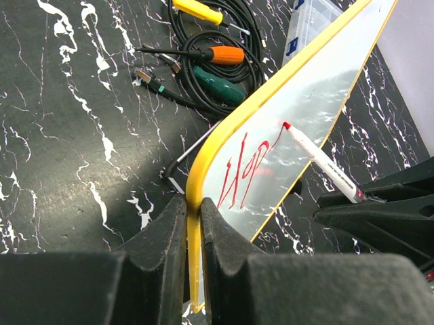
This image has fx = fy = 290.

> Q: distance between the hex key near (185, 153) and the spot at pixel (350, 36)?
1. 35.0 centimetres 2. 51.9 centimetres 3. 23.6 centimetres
3
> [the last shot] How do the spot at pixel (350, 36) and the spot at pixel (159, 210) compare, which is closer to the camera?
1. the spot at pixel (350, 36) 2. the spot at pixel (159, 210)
1
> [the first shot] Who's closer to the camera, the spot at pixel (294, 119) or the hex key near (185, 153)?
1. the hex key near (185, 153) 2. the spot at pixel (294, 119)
2
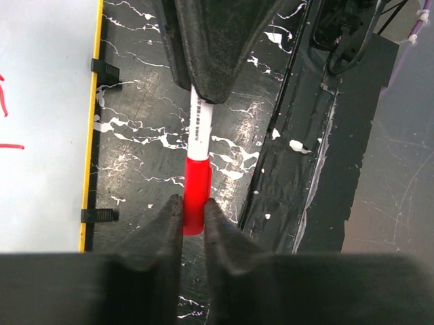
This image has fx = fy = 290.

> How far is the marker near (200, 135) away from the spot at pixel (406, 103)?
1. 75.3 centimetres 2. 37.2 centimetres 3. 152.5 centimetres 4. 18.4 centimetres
2
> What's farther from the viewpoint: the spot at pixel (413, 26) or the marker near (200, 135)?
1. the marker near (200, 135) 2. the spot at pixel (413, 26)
2
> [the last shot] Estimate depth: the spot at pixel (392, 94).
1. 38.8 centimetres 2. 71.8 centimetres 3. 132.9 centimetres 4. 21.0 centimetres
1
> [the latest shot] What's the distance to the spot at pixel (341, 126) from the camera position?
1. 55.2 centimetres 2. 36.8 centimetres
2
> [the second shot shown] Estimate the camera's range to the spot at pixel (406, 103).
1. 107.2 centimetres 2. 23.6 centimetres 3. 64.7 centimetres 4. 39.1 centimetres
4
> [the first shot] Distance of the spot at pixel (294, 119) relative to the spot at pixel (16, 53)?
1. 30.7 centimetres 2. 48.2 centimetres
1
